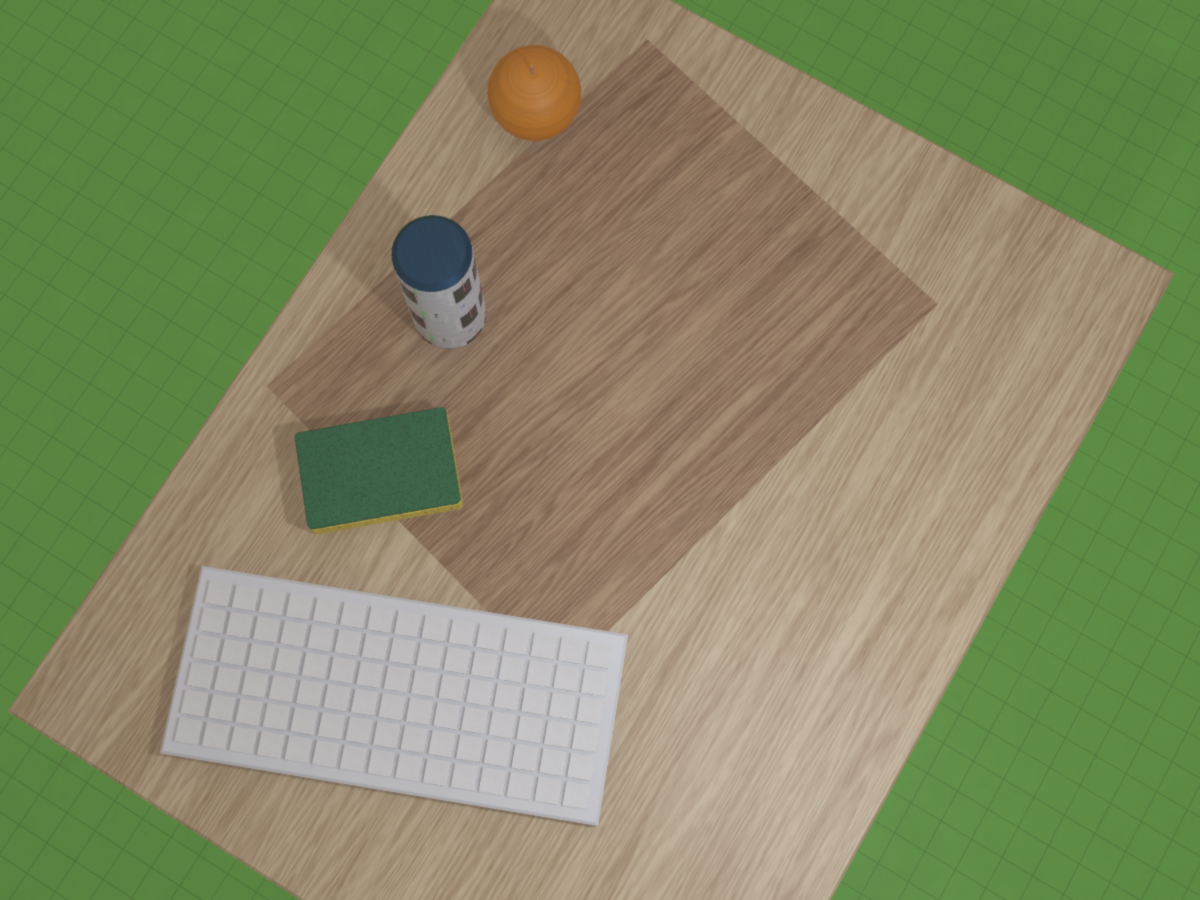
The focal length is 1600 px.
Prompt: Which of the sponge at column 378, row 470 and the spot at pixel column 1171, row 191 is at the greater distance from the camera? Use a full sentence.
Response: In this photo, of the sponge at column 378, row 470 and the spot at pixel column 1171, row 191, the more distant one is the spot at pixel column 1171, row 191.

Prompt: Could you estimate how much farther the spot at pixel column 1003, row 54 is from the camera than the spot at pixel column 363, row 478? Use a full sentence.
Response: The depth of the spot at pixel column 1003, row 54 minus the depth of the spot at pixel column 363, row 478 comes out to 957 mm.

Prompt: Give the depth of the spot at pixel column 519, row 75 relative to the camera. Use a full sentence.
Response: The depth at the spot at pixel column 519, row 75 is 1144 mm.

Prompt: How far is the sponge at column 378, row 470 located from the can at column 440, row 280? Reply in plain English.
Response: Straight-line distance, the sponge at column 378, row 470 to the can at column 440, row 280: 157 mm.

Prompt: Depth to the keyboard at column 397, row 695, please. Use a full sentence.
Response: The camera is separated from the keyboard at column 397, row 695 by 1088 mm.

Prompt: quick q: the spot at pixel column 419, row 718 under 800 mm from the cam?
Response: Nope

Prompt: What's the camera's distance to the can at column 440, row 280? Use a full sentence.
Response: Along the camera's viewing axis, the can at column 440, row 280 is 1033 mm out.

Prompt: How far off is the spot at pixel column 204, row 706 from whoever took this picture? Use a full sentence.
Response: Measured from the camera, the spot at pixel column 204, row 706 is 1086 mm away.

